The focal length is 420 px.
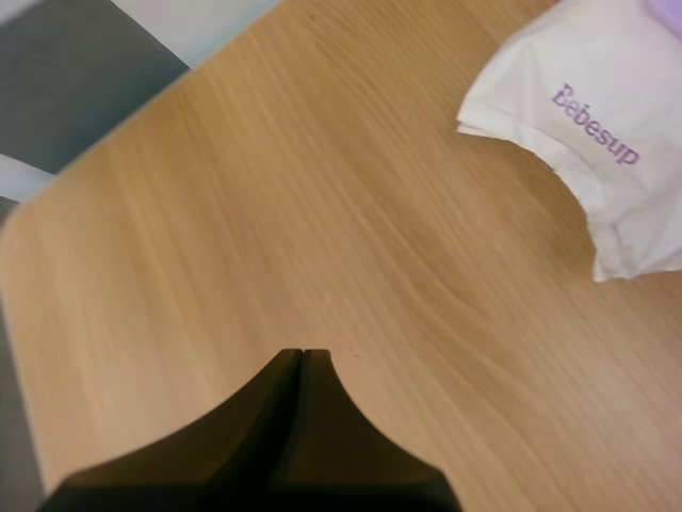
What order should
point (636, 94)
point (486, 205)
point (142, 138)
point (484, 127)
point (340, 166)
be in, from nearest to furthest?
point (636, 94) → point (484, 127) → point (486, 205) → point (340, 166) → point (142, 138)

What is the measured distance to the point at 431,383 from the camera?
0.223m

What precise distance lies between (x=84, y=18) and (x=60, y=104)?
6.7cm

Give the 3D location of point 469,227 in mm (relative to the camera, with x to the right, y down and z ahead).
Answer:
(66, -15, 228)

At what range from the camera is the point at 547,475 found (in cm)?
20.0

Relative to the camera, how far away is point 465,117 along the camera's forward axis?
206mm

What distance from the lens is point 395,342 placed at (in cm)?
23.2

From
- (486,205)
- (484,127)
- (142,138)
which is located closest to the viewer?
(484,127)

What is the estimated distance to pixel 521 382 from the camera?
0.210m

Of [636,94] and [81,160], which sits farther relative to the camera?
[81,160]

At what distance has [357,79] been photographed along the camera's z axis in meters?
0.262

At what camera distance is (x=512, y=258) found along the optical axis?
219mm

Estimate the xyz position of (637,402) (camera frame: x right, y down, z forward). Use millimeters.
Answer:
(136, 69, 193)

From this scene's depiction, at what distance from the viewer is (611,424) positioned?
195 millimetres

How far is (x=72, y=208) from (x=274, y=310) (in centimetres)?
20.0

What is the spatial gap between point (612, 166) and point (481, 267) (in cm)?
7.9

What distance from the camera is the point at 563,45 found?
6.74 inches

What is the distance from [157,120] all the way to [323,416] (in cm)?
30.1

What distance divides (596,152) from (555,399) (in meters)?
0.119

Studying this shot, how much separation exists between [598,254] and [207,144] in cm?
25.0

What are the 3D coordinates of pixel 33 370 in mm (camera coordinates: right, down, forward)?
(-242, 89, 315)

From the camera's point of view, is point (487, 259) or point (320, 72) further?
point (320, 72)

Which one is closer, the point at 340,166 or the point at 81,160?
the point at 340,166
